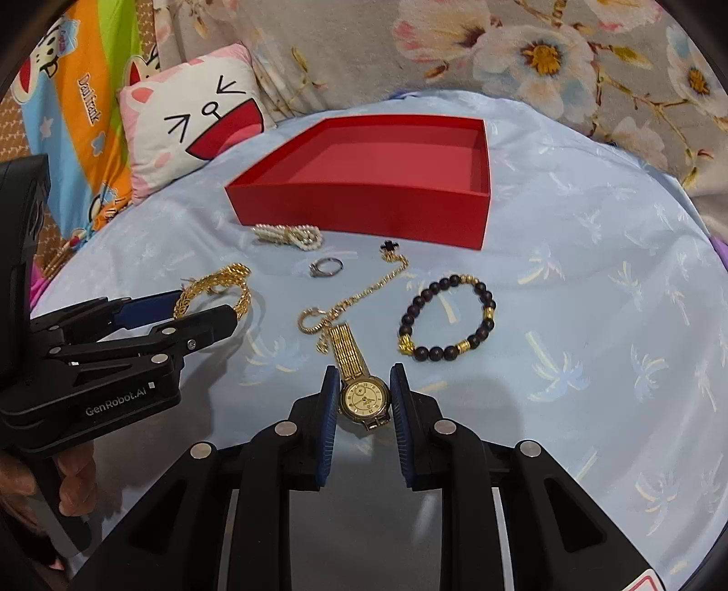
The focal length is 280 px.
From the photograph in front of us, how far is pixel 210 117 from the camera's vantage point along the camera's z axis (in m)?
0.433

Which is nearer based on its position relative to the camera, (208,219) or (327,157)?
(208,219)

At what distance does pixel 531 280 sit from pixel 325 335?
0.151 metres

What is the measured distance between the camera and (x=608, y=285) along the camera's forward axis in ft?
0.540

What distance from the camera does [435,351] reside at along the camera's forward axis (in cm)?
15.0

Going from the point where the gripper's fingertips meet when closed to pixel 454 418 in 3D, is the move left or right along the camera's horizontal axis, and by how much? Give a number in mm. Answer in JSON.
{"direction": "right", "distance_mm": 43}

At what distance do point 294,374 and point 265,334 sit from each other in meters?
0.039

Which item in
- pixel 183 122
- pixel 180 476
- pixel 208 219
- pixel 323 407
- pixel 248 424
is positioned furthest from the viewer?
pixel 183 122

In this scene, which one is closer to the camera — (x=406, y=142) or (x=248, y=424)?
(x=248, y=424)

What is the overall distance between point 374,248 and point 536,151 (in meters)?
0.292

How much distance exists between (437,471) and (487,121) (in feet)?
1.549

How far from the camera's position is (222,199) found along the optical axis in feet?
1.110

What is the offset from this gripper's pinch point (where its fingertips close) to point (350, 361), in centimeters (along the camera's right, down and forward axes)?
(-0.9, -0.7, 2.0)

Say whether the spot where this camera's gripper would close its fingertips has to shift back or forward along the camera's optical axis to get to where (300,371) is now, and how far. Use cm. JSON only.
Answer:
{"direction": "forward", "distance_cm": 2.7}

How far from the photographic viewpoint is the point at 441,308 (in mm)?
176

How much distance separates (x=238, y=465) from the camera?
63mm

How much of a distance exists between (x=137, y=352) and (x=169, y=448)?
3.56 inches

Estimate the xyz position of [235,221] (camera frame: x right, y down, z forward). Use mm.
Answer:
(-147, -96, 285)

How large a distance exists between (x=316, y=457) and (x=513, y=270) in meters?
0.187

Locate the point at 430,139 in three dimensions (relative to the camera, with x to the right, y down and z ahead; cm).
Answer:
(9.4, -24.4, 35.3)

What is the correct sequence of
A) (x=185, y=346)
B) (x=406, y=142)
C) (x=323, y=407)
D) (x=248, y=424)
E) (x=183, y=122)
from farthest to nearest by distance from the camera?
1. (x=183, y=122)
2. (x=406, y=142)
3. (x=248, y=424)
4. (x=185, y=346)
5. (x=323, y=407)

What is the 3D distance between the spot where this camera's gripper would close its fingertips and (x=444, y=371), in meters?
0.045

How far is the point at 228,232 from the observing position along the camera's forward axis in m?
0.270

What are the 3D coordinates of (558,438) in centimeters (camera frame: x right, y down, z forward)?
(10.0, 6.9, 11.0)

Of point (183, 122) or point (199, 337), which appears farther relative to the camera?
point (183, 122)

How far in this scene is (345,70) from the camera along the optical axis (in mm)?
426

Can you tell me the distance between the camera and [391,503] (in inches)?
4.14
